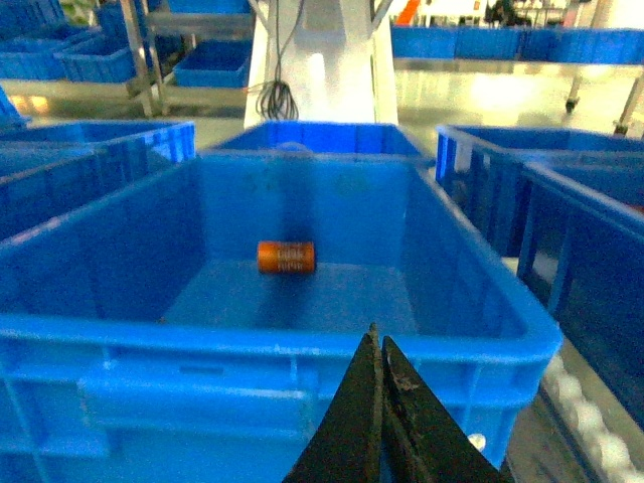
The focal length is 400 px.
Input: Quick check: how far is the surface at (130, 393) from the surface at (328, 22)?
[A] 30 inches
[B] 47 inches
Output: B
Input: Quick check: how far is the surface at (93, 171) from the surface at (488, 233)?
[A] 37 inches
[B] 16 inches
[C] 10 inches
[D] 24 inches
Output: D
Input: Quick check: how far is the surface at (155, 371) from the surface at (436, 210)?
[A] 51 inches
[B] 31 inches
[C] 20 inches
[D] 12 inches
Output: D
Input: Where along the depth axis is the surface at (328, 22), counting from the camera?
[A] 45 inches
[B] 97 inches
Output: A
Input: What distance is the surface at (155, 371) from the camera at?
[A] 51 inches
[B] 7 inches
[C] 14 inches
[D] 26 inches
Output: B
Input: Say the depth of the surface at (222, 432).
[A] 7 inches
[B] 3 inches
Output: A
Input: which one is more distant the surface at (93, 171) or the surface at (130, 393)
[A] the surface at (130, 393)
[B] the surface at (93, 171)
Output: B
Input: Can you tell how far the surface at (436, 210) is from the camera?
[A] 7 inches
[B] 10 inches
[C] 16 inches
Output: C
